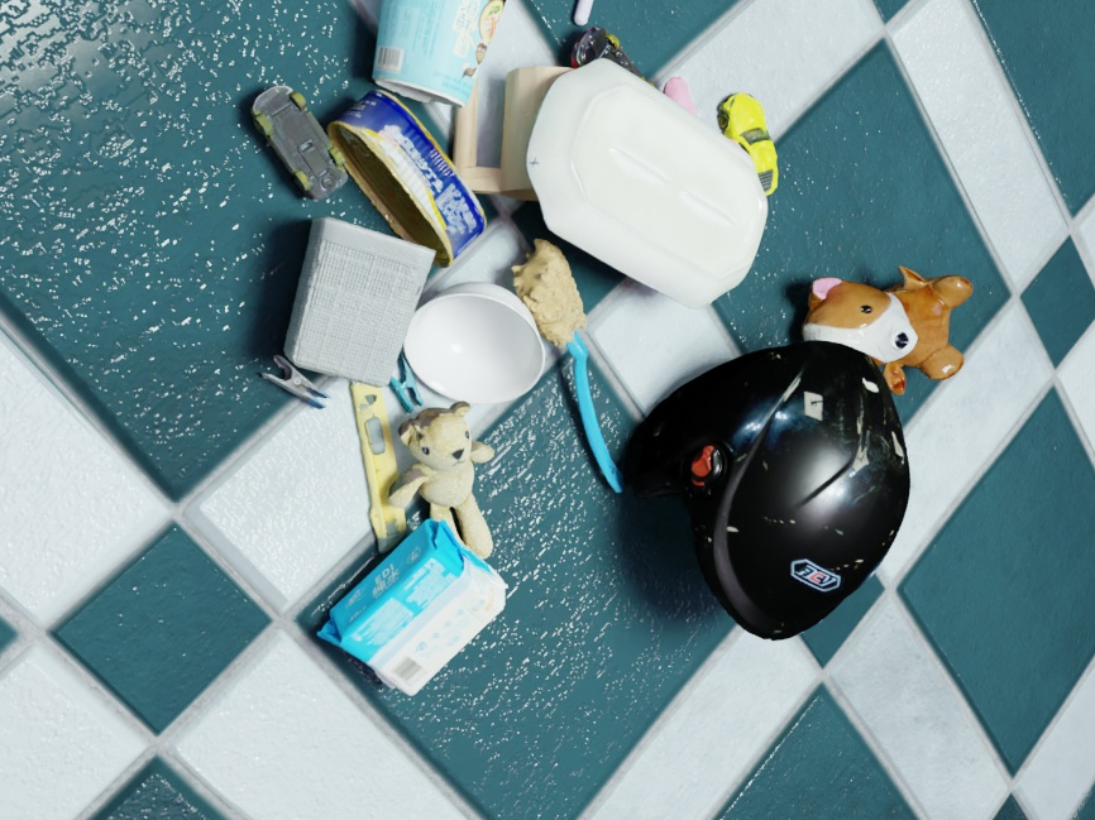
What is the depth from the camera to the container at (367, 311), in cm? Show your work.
Opposite edges: (374, 230), (338, 376)
Physical size across the view ≈ 11.7 cm
Apparent size = sqrt((374 - 338)^2 + (376 - 230)^2) = 150 px
Focal length ≈ 1160 px
Depth = focal length * physical size / apparent size = 1160 * 11.7 / 150 = 90.5 cm
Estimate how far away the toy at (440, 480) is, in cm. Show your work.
Opposite edges: (468, 404), (469, 549)
Physical size across the view ≈ 12.3 cm
Apparent size = sqrt((469 - 468)^2 + (549 - 404)^2) = 145 px
Depth = focal length * physical size / apparent size = 1160 * 12.3 / 145 = 98.4 cm
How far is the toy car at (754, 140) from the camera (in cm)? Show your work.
Opposite edges: (720, 103), (778, 186)
Physical size across the view ≈ 10.0 cm
Apparent size = sqrt((778 - 720)^2 + (186 - 103)^2) = 101 px
Depth = focal length * physical size / apparent size = 1160 * 10.0 / 101 = 114.9 cm
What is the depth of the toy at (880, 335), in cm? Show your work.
Opposite edges: (808, 294), (972, 293)
Physical size across the view ≈ 17.1 cm
Apparent size = sqrt((972 - 808)^2 + (294 - 293)^2) = 164 px
Depth = focal length * physical size / apparent size = 1160 * 17.1 / 164 = 121.0 cm
